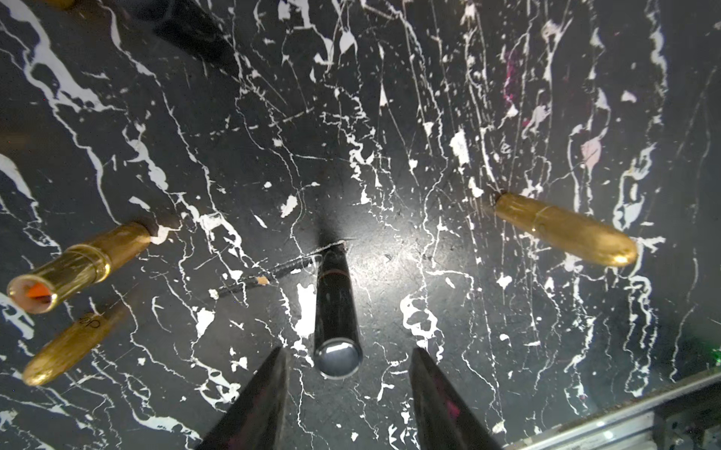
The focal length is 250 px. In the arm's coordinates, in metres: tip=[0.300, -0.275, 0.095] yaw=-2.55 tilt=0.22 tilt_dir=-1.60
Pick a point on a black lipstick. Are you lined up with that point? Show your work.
Black lipstick: at (337, 308)
Spot straight below the gripper: (351, 356)
Gap right in the image ≈ -0.004 m
Gap up in the image ≈ 0.009 m
Image right, in the arm's axes = (cos(yaw), sin(yaw)) = (cos(-2.55), sin(-2.55)) = (-0.830, -0.558)
Image up, in the arm's axes = (-sin(yaw), cos(yaw)) = (0.558, -0.830)
Move = gap right × image right + gap up × image up = -0.004 × (-0.830, -0.558) + 0.009 × (0.558, -0.830) = (0.008, -0.005) m
Target = tip + move = (0.300, -0.275) + (0.008, -0.005) = (0.308, -0.280) m
Distance to move = √(0.008² + (-0.005)²) = 0.009 m
Lined up (within 0.02 m)? 0.009 < 0.02, so yes
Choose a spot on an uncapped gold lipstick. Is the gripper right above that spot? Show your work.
Uncapped gold lipstick: at (70, 269)
Spot straight below the gripper: (351, 356)
Gap right in the image ≈ -0.119 m
Gap up in the image ≈ 0.025 m
Image right, in the arm's axes = (cos(yaw), sin(yaw)) = (cos(-2.55), sin(-2.55)) = (-0.830, -0.558)
Image up, in the arm's axes = (-sin(yaw), cos(yaw)) = (0.558, -0.830)
Move = gap right × image right + gap up × image up = -0.119 × (-0.830, -0.558) + 0.025 × (0.558, -0.830) = (0.113, 0.046) m
Target = tip + move = (0.300, -0.275) + (0.113, 0.046) = (0.413, -0.229) m
Distance to move = √(0.113² + 0.046²) = 0.122 m
Lined up (within 0.02 m)? 0.122 ≥ 0.02, so no
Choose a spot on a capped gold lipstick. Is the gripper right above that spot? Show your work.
Capped gold lipstick: at (565, 230)
Spot straight below the gripper: (351, 356)
Gap right in the image ≈ 0.109 m
Gap up in the image ≈ 0.035 m
Image right, in the arm's axes = (cos(yaw), sin(yaw)) = (cos(-2.55), sin(-2.55)) = (-0.830, -0.558)
Image up, in the arm's axes = (-sin(yaw), cos(yaw)) = (0.558, -0.830)
Move = gap right × image right + gap up × image up = 0.109 × (-0.830, -0.558) + 0.035 × (0.558, -0.830) = (-0.071, -0.090) m
Target = tip + move = (0.300, -0.275) + (-0.071, -0.090) = (0.229, -0.365) m
Distance to move = √((-0.071)² + (-0.090)²) = 0.115 m
Lined up (within 0.02 m)? 0.115 ≥ 0.02, so no
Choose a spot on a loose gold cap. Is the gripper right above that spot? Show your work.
Loose gold cap: at (70, 347)
Spot straight below the gripper: (351, 356)
Gap right in the image ≈ -0.158 m
Gap up in the image ≈ -0.032 m (as if seen from straight overhead; perspective puts the point's pixel above the landing spot)
Image right, in the arm's axes = (cos(yaw), sin(yaw)) = (cos(-2.55), sin(-2.55)) = (-0.830, -0.558)
Image up, in the arm's axes = (-sin(yaw), cos(yaw)) = (0.558, -0.830)
Move = gap right × image right + gap up × image up = -0.158 × (-0.830, -0.558) + (-0.032) × (0.558, -0.830) = (0.113, 0.115) m
Target = tip + move = (0.300, -0.275) + (0.113, 0.115) = (0.413, -0.160) m
Distance to move = √(0.113² + 0.115²) = 0.161 m
Lined up (within 0.02 m)? 0.161 ≥ 0.02, so no
